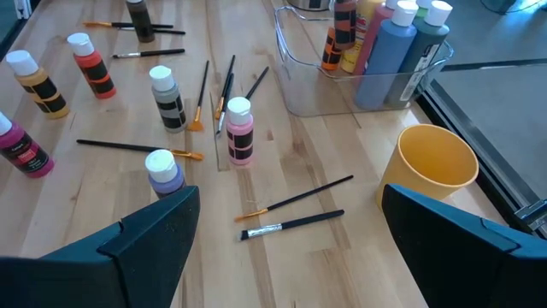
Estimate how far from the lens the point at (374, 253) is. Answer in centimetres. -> Close to 32.4 centimetres.
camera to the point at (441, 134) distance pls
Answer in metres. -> Maybe 0.306 metres.
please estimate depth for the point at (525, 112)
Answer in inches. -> 71.3 inches or so.
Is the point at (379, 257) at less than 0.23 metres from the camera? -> no
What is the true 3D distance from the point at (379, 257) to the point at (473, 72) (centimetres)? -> I'd say 233.6 centimetres.
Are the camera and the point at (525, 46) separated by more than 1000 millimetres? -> yes
